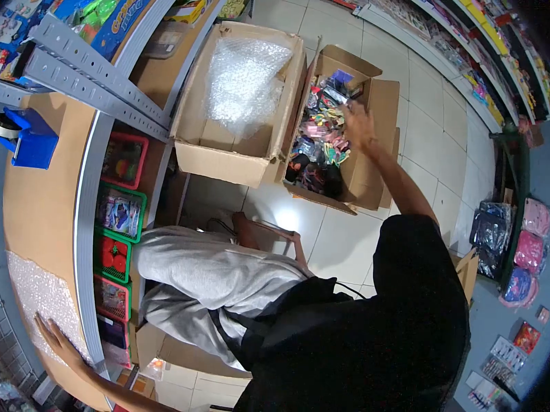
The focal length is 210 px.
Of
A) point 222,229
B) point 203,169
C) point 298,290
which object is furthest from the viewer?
point 222,229

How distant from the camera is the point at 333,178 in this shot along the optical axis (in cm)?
58.3

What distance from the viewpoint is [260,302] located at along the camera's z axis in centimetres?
41.4

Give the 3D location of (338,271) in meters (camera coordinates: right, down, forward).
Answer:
(0.342, 0.343, 1.049)

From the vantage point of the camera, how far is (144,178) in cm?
45.8

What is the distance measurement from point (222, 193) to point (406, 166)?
3.495ft

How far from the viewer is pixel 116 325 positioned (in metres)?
0.459

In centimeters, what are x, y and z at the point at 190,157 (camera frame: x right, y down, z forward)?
(-18.2, -10.6, 42.4)

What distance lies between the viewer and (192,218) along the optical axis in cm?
89.1

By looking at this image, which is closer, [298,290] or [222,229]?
[298,290]

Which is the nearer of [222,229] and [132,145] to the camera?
[132,145]

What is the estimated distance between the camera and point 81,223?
0.211 m

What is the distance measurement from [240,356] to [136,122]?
1.782ft

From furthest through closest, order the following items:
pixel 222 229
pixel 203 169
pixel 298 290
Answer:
pixel 222 229 → pixel 203 169 → pixel 298 290

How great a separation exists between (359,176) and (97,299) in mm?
867

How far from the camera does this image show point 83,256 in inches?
8.70

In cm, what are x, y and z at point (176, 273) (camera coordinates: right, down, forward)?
(-21.7, 15.2, 41.9)

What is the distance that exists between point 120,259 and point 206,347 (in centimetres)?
34.6

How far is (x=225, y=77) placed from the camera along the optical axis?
0.469 meters

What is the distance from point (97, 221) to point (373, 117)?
80.3 centimetres

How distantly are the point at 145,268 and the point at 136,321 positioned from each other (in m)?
0.294

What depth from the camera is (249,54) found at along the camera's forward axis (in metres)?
0.433
